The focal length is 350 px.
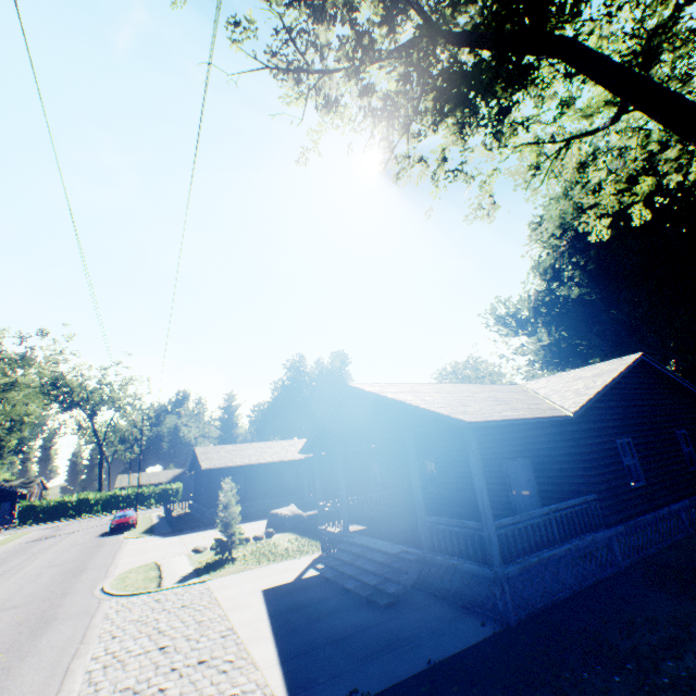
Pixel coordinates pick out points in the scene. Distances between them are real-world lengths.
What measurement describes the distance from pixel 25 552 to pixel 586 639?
113 ft

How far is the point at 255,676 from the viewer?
6977mm

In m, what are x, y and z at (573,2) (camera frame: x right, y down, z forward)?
(5.42, -8.29, 8.36)

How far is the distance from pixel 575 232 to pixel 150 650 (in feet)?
101

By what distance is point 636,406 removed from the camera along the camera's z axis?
45.1 feet

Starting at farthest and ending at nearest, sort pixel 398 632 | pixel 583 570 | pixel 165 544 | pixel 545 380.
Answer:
pixel 165 544 > pixel 545 380 > pixel 583 570 > pixel 398 632

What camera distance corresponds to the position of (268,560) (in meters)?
15.4

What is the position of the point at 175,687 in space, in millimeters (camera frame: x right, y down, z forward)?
(-3374, 6653, 6812)

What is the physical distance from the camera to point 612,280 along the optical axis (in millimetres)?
24906

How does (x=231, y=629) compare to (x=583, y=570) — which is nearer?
(x=231, y=629)

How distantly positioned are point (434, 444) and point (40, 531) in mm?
45788

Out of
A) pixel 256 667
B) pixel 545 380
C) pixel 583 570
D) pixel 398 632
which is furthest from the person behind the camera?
pixel 545 380

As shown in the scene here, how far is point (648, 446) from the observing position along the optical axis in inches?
519

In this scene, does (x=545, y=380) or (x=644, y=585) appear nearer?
(x=644, y=585)

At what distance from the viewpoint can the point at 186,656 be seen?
26.2ft

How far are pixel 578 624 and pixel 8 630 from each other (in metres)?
16.2

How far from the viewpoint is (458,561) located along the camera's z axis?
9102mm

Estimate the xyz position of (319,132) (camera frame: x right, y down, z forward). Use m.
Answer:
(-0.81, -6.07, 9.78)

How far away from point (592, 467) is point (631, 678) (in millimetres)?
6337

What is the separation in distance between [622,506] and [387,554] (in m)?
7.72

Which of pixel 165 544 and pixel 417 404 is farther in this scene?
pixel 165 544

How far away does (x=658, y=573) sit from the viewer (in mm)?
9586

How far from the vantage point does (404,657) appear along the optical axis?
23.2 feet
